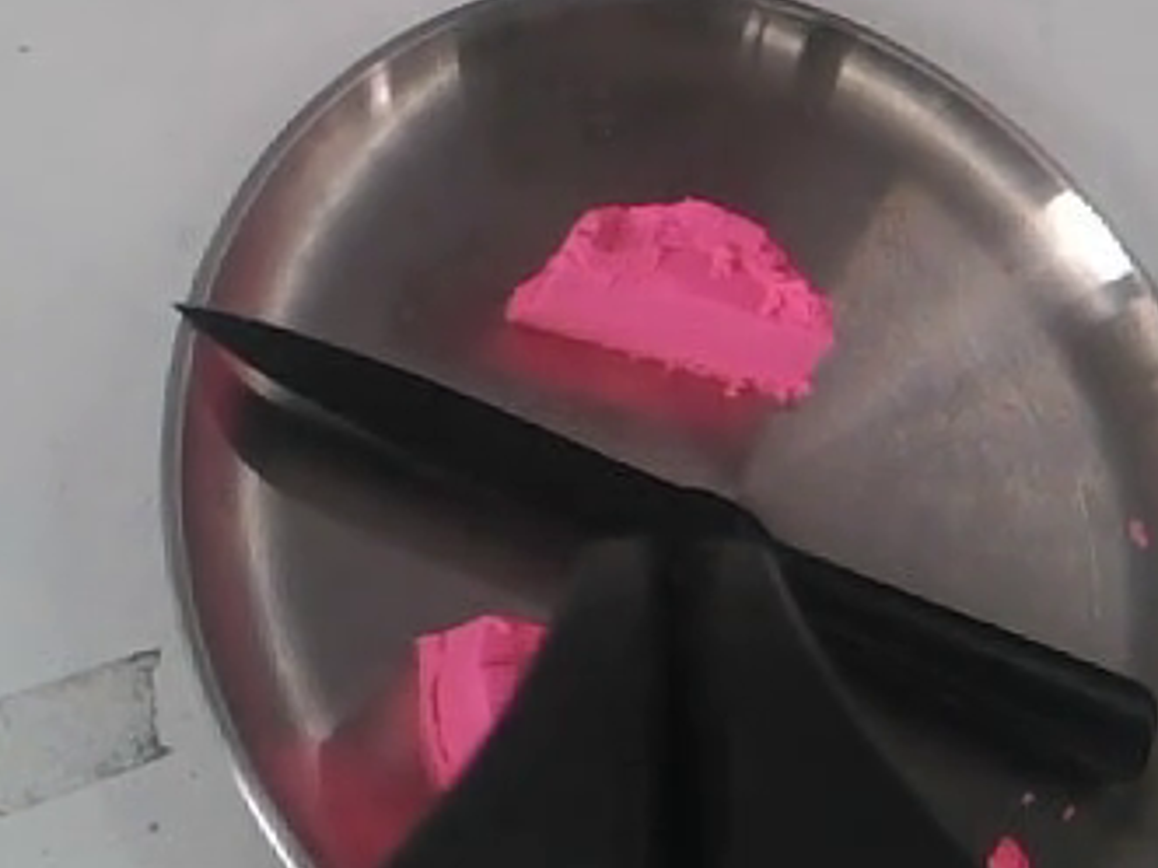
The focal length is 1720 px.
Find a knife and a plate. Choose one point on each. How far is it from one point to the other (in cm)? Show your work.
Knife: pixel (1058, 715), depth: about 38.8 cm
Plate: pixel (1002, 446), depth: about 42.4 cm
Offset across the image: about 5.5 cm
Depth offset = 42.4 - 38.8 = 3.6 cm
Total distance = sqrt(offset across the image^2 + depth offset^2) = sqrt(5.5^2 + 3.6^2) = 6.6 cm
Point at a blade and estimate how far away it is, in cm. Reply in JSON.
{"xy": [460, 435], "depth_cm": 37.1}
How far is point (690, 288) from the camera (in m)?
0.38
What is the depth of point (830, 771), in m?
0.09
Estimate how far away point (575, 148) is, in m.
0.42
